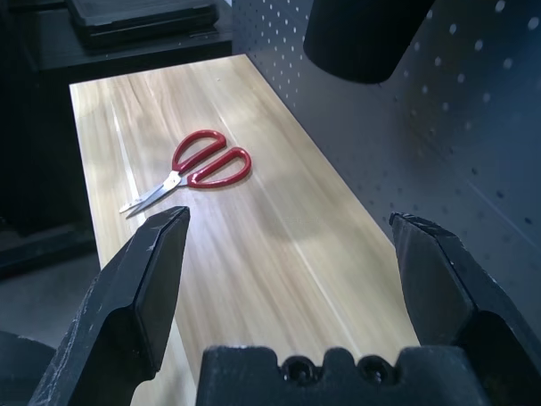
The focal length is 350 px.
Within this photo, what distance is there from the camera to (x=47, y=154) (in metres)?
0.87

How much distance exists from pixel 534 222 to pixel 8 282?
46.82 inches

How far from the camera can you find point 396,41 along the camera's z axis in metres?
0.21

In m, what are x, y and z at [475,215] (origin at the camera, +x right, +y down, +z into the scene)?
(0.161, 0.010, 0.279)

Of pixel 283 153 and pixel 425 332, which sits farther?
pixel 283 153

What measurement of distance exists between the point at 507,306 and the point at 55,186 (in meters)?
1.08

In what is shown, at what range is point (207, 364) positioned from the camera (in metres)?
0.06

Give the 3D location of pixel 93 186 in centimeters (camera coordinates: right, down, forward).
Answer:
(-20.6, -1.9, 40.4)

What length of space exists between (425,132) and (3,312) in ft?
3.60

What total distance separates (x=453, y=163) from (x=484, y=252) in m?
0.07

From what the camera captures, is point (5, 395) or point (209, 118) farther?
point (209, 118)

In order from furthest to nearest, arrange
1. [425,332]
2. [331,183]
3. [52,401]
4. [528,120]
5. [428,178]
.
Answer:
[331,183] > [428,178] > [528,120] > [425,332] > [52,401]

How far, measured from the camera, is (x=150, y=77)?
1.844 ft

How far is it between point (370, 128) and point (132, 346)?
0.34m

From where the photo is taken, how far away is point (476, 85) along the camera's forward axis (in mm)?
253

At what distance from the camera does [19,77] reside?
58.4 centimetres

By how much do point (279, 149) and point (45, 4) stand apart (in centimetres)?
89.3

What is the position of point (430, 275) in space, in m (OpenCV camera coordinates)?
(0.045, 0.021, 0.101)

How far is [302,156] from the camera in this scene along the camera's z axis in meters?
0.47

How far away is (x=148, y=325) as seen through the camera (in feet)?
0.27

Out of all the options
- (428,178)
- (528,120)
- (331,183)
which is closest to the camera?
(528,120)

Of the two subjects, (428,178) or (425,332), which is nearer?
(425,332)

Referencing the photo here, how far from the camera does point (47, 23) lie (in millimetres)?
875
